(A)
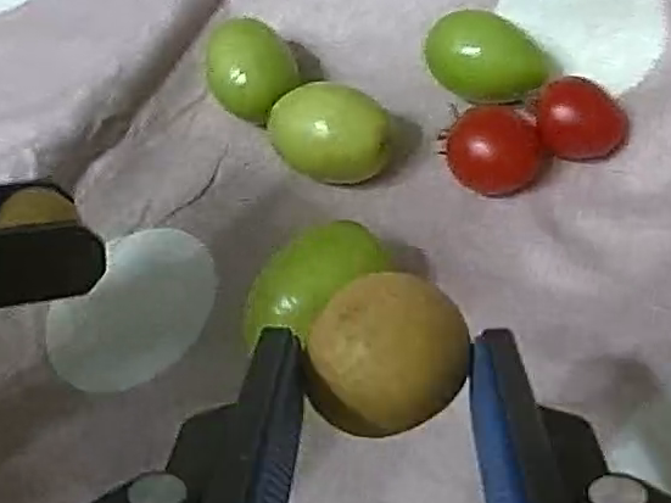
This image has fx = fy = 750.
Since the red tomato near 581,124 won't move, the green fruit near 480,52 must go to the right in the image to meet it.
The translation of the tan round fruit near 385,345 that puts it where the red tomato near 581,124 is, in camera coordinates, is 6.2 centimeters to the right, 4.0 centimeters up and 12.8 centimeters forward.
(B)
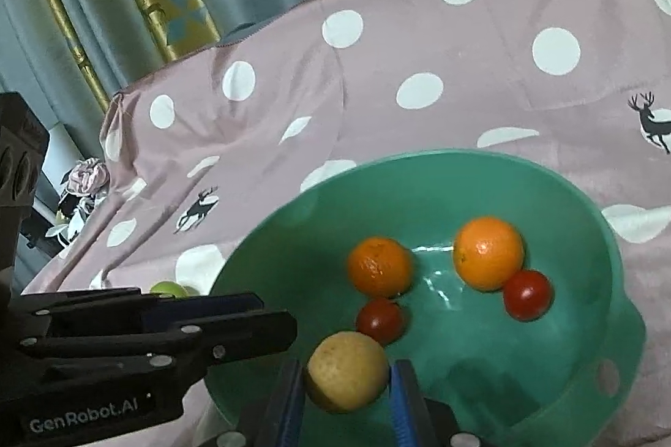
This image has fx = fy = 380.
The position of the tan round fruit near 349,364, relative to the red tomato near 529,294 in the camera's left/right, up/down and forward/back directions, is 10.1 centimeters to the left, 1.6 centimeters down and 8.5 centimeters back.
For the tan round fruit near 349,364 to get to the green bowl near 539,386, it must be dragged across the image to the right.
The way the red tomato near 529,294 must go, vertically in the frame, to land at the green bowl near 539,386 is down.
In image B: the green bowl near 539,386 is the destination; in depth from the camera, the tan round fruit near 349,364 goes farther
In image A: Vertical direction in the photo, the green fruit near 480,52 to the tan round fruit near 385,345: down.
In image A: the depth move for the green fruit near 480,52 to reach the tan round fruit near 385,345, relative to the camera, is closer
